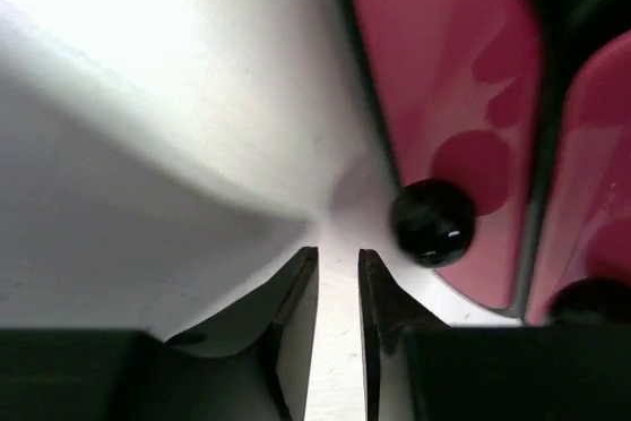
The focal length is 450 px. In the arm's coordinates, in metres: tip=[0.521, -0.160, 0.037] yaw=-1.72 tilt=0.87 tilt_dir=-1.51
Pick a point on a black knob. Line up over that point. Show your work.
Black knob: at (433, 214)
Where the gripper would land: (303, 235)
Error right in the image ≈ 0.021 m
Error up in the image ≈ 0.018 m
Image right, in the arm's axes = (cos(yaw), sin(yaw)) = (cos(-1.72), sin(-1.72)) = (-0.149, -0.989)
Image up, in the arm's axes = (-sin(yaw), cos(yaw)) = (0.989, -0.149)
Move = error right * image right + error up * image up = 0.021 * (-0.149, -0.989) + 0.018 * (0.989, -0.149) = (0.015, -0.023) m
New position = tip + move = (0.521, -0.160) + (0.015, -0.023) = (0.536, -0.183) m
Distance to move = sqrt(0.015^2 + (-0.023)^2) = 0.027 m
Lined up before the move (within 0.02 m)? 0.027 >= 0.02, so no
